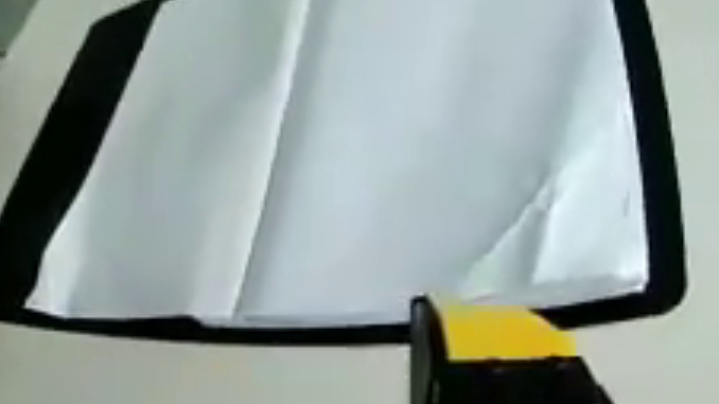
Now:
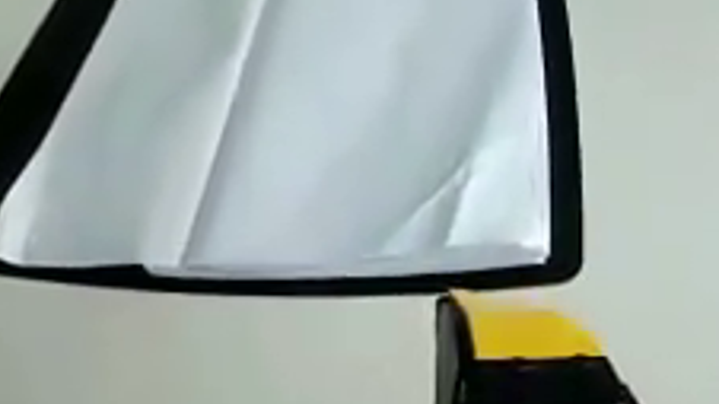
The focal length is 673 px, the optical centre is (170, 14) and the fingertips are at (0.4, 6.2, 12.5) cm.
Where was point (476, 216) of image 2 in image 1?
[565, 244]
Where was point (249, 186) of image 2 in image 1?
[305, 220]
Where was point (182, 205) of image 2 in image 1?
[234, 245]
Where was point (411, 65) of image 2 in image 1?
[476, 68]
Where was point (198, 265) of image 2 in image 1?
[255, 314]
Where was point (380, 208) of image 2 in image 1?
[453, 240]
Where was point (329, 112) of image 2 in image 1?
[385, 130]
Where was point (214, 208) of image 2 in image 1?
[269, 248]
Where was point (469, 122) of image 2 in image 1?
[548, 132]
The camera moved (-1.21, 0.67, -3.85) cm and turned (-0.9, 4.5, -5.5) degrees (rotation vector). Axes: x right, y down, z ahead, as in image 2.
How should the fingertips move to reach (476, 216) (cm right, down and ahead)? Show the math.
Same point in image 1: (565, 244)
Lens distortion: too large to triangulate
Depth ≈ 25.5 cm
Right of the camera ≈ 13.0 cm
Down from the camera ≈ 8.6 cm
From the fingertips = (right, down, depth) − fingertips = (13.0, 8.6, 25.5) − (0.4, 6.2, 12.5) = (12.6, 2.4, 13.0) cm
Would closing now pinch that exact spot? no
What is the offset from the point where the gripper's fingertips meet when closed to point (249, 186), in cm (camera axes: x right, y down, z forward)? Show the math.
Same point in image 1: (305, 220)
Lens distortion: too large to triangulate
Depth ≈ 34.9 cm
Right of the camera ≈ 4.2 cm
Down from the camera ≈ 9.1 cm
From the fingertips = (right, down, depth) − fingertips = (4.2, 9.1, 34.9) − (0.4, 6.2, 12.5) = (3.8, 2.9, 22.4) cm
Would closing now pinch that exact spot? no
